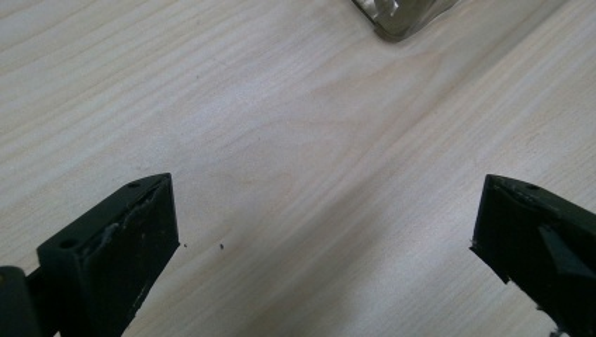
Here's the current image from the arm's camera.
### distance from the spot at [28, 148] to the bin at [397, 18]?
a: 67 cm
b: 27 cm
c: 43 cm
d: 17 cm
d

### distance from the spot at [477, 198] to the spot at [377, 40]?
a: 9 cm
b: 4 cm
a

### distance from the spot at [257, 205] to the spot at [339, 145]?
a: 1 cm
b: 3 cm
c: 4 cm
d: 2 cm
c

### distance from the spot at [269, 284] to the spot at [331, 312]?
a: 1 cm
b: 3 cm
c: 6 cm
b

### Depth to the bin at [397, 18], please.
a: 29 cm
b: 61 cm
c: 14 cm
c

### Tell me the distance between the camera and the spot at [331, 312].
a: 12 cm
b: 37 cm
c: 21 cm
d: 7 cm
a

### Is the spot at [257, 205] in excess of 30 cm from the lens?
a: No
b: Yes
a

